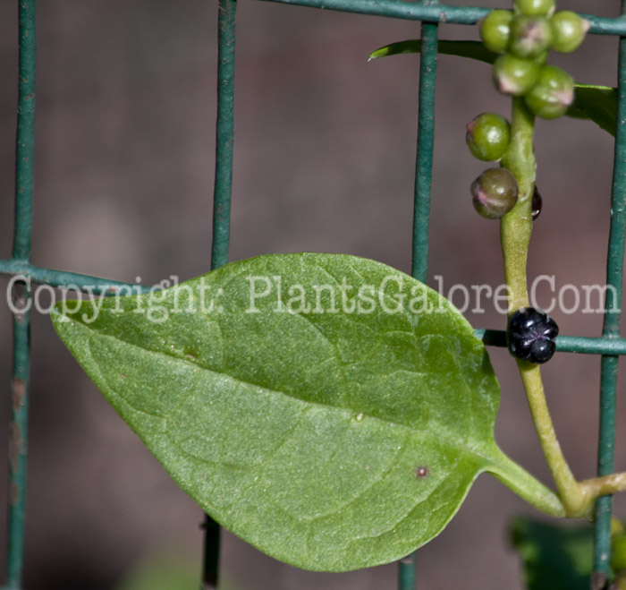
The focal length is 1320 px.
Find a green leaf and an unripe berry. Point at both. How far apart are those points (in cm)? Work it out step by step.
Green leaf: at (303, 404), depth: about 19.3 cm
Unripe berry: at (551, 93), depth: about 17.2 cm
Offset in the image plane: about 5.3 cm
Depth offset = 19.3 - 17.2 = 2.1 cm
Total distance = sqrt(offset in the image plane^2 + depth offset^2) = sqrt(5.3^2 + 2.1^2) = 5.7 cm
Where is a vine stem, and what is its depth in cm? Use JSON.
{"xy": [518, 299], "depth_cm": 19.0}
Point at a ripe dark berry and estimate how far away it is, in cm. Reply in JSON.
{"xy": [531, 335], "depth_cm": 18.6}
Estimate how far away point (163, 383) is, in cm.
18.9
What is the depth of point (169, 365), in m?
0.189
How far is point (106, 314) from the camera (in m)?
0.186
